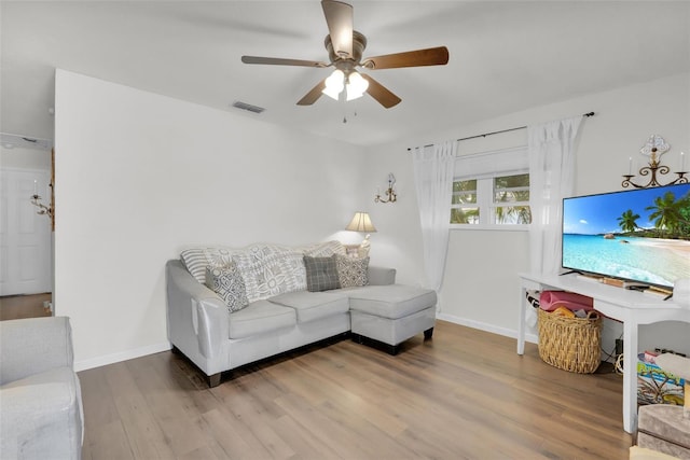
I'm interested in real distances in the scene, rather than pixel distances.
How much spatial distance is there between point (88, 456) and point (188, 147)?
2538mm

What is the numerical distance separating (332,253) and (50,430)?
3.10 metres

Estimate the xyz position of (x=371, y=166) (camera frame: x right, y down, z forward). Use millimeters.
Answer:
(410, -988, 4910)

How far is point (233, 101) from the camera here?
3.12 metres

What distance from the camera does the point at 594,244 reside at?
2521 mm

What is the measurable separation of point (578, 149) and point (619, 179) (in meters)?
0.43

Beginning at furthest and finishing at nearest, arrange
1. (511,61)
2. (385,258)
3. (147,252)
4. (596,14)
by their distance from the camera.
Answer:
1. (385,258)
2. (147,252)
3. (511,61)
4. (596,14)

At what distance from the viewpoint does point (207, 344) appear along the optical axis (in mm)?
2293

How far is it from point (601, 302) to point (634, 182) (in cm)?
130

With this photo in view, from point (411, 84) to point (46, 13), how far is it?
8.09ft

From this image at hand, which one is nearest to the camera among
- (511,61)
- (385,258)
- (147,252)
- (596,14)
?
(596,14)

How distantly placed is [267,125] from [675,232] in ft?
12.2

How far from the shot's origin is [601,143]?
9.32ft

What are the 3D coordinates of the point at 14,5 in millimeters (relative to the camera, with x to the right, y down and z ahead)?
(-1866, -1266, 1786)

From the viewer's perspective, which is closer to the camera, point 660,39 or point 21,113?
point 660,39

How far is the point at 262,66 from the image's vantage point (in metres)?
2.39

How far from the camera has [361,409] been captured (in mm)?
2049

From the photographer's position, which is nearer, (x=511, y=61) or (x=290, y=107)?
(x=511, y=61)

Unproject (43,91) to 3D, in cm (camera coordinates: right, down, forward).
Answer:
(-272, -125, 285)

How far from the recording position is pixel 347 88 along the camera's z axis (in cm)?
207

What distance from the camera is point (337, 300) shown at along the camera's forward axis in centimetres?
310

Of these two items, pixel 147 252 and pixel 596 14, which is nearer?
pixel 596 14

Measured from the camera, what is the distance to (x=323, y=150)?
4418 mm
